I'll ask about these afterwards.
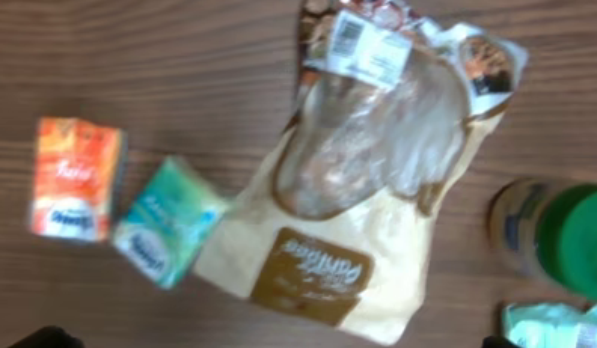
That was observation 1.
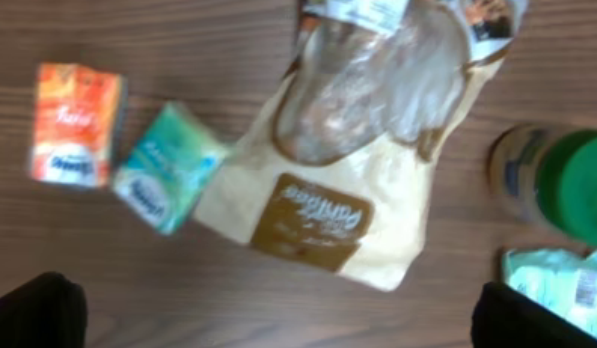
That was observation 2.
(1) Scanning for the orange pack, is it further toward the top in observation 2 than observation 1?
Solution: yes
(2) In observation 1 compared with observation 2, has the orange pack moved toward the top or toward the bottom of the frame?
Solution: toward the bottom
